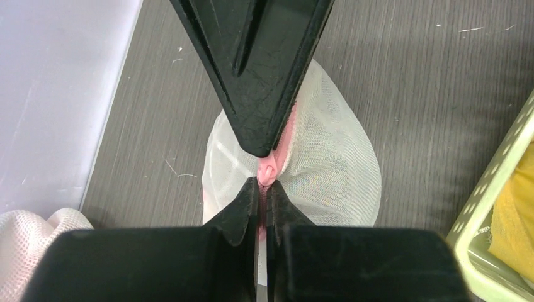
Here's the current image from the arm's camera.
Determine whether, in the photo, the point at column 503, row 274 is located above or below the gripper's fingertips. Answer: below
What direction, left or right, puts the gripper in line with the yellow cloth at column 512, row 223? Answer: right
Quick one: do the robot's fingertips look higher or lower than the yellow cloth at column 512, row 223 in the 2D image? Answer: higher
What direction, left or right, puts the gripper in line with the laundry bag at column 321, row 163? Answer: right
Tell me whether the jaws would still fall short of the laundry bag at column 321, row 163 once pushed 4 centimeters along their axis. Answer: no
